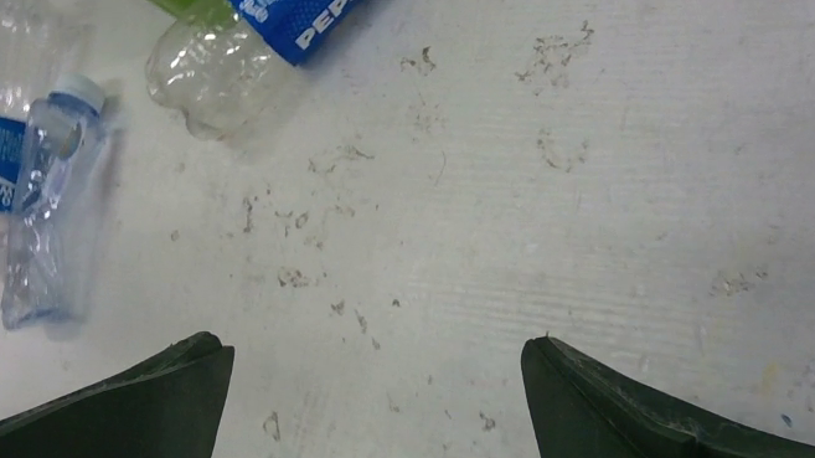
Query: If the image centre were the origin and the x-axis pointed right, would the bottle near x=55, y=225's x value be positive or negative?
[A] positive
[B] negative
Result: B
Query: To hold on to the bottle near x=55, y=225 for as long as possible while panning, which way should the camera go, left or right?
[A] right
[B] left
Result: B
